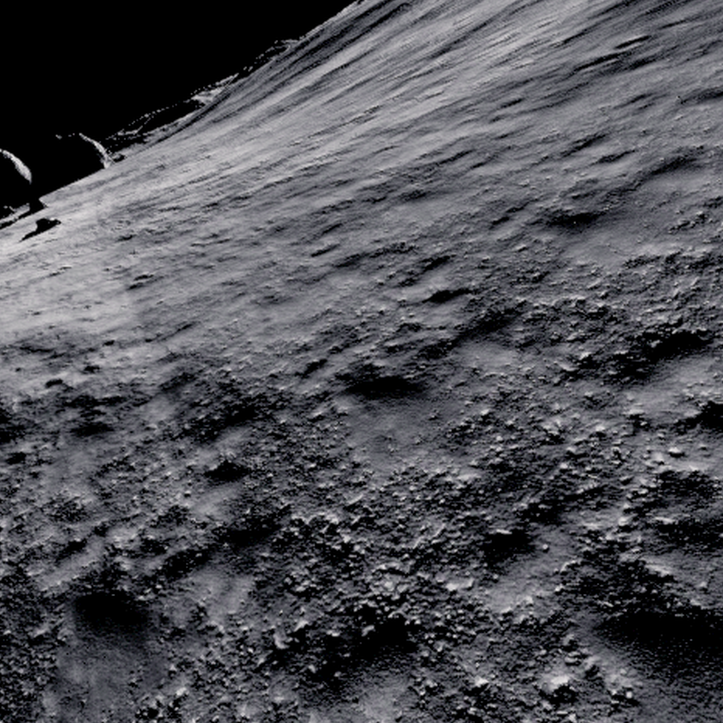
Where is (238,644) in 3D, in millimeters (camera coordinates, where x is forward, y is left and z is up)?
(5164, 1205, -2729)

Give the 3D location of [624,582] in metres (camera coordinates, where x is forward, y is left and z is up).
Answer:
(4.01, -2.03, -1.68)

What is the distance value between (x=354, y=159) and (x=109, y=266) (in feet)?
30.8

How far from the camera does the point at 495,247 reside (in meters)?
8.08

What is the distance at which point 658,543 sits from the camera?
408cm

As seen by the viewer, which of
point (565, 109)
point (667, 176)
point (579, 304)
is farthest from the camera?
point (565, 109)

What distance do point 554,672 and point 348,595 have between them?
1.91m

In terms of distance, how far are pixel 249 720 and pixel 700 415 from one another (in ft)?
15.9

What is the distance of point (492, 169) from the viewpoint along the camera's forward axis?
10.3m

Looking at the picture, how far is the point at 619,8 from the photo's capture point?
15094 mm

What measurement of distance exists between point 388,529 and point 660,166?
7.00m

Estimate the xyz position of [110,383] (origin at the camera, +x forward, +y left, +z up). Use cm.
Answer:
(1030, 514, -40)

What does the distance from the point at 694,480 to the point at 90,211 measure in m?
37.0

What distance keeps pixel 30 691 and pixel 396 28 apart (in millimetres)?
54475

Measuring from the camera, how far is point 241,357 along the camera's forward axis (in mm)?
9034

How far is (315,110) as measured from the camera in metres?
28.9

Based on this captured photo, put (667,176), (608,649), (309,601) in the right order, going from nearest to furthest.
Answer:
1. (608,649)
2. (309,601)
3. (667,176)

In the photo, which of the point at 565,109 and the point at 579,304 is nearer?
the point at 579,304

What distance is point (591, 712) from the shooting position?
3.61m

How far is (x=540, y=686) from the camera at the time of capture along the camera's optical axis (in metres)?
3.83

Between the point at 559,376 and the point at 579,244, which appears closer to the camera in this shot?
the point at 559,376

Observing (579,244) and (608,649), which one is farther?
(579,244)

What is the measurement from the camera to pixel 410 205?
10803 mm
